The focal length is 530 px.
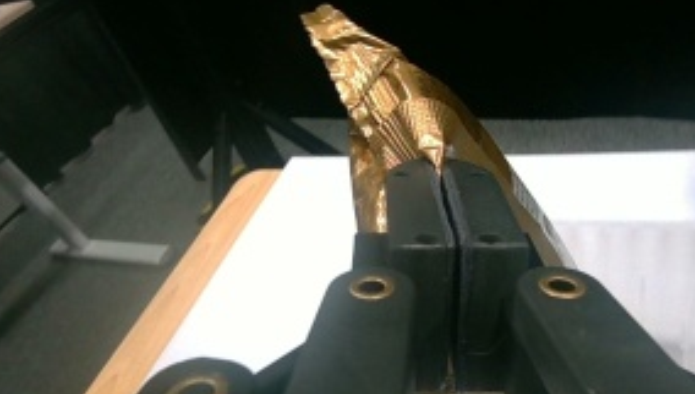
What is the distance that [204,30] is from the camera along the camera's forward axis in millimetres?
1380

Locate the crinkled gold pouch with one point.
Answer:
[392,99]

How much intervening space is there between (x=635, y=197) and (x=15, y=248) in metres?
2.145

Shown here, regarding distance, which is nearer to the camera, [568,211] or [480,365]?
[480,365]

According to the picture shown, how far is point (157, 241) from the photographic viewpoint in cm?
172.0

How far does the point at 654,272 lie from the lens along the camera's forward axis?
0.250 metres

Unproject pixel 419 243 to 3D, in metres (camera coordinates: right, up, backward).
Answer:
(0.012, -0.008, -0.085)

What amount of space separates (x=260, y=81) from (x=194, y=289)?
44.18 inches

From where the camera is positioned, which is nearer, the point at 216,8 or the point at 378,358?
the point at 378,358

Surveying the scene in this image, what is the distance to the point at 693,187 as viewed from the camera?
0.358 metres

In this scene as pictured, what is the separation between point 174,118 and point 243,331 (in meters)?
1.072

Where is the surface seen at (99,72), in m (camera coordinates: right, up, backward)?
(-1.033, 0.521, -2.363)

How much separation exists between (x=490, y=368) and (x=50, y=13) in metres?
1.279

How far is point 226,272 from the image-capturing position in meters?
0.466

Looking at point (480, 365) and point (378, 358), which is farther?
point (480, 365)

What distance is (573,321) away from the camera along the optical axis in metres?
0.065

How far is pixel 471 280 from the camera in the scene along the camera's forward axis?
8.5 cm

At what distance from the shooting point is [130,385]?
1.402 feet
